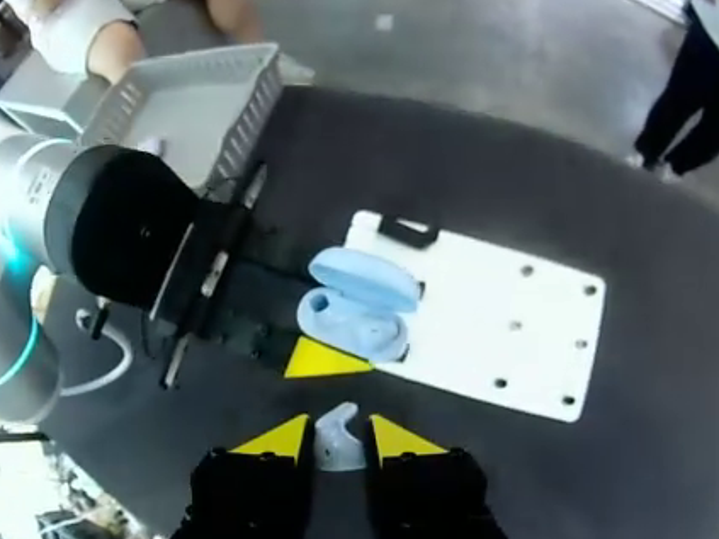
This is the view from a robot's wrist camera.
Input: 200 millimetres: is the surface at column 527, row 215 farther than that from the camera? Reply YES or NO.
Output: YES
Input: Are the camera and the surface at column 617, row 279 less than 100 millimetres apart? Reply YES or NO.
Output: NO
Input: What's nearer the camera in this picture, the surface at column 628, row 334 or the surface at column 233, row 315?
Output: Between the surface at column 628, row 334 and the surface at column 233, row 315, the one more in the foreground is the surface at column 233, row 315.
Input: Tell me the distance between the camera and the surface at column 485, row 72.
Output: The image puts the surface at column 485, row 72 at a depth of 1336 millimetres.
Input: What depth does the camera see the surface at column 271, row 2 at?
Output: The surface at column 271, row 2 has a depth from the camera of 1766 millimetres.
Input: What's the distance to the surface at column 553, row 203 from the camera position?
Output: Looking through the camera, the surface at column 553, row 203 is about 374 millimetres away.
